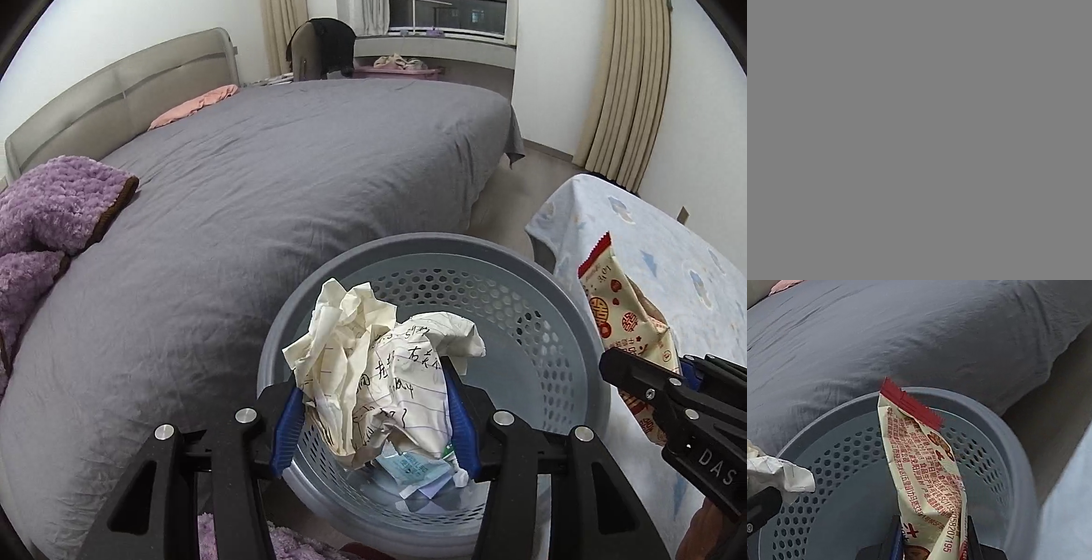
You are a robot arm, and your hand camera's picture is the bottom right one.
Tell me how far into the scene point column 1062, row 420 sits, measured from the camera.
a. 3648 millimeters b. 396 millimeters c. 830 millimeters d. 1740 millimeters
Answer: c
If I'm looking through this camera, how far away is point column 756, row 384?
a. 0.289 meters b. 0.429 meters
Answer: b
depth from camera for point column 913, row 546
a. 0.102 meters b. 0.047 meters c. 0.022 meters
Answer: a
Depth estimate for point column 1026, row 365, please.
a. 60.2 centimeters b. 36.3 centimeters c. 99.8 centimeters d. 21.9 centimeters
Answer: a
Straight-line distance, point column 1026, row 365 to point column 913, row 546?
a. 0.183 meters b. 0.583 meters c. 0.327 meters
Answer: b
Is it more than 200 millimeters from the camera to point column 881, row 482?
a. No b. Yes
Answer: b
